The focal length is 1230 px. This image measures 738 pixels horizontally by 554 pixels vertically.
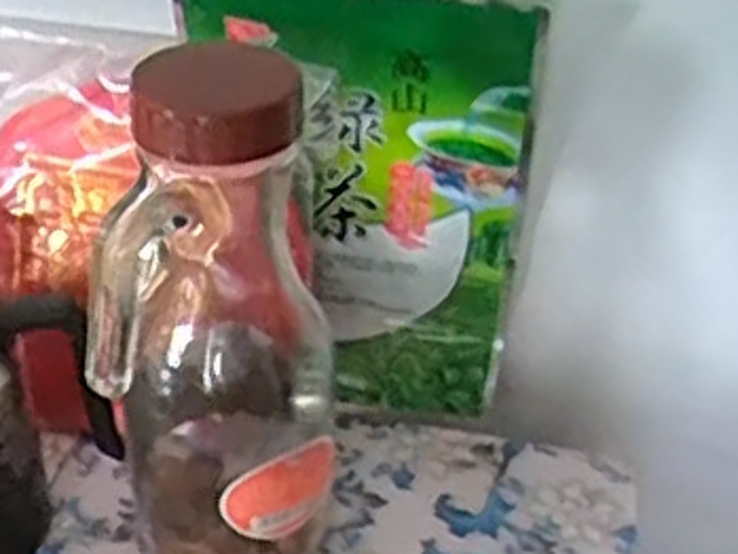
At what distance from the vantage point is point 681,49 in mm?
556

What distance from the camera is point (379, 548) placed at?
60.0cm

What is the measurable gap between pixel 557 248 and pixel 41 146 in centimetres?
26.8

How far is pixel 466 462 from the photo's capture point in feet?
2.133

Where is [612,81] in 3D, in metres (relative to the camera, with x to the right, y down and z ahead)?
(0.112, -0.090, 0.578)

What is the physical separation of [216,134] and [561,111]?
211mm

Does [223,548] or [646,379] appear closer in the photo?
[223,548]

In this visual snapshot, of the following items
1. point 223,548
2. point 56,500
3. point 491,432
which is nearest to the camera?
point 223,548

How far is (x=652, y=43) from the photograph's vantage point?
1.828 feet

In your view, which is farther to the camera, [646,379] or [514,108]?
[646,379]

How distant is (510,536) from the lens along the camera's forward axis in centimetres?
61.0

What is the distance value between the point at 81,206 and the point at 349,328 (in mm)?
159

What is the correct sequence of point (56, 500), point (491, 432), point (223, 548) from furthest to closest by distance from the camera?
point (491, 432)
point (56, 500)
point (223, 548)

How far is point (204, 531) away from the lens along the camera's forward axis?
1.793 feet

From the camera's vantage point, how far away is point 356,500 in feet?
2.047

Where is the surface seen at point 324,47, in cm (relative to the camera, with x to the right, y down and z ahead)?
(-2.1, -10.7, 57.5)

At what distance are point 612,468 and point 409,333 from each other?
0.417 ft

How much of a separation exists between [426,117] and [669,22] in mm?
119

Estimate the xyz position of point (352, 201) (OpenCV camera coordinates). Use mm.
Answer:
(-9, -39, 638)

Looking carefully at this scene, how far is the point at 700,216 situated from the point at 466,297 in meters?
0.124

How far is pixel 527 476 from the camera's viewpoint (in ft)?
2.107

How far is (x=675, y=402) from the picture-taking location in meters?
0.665
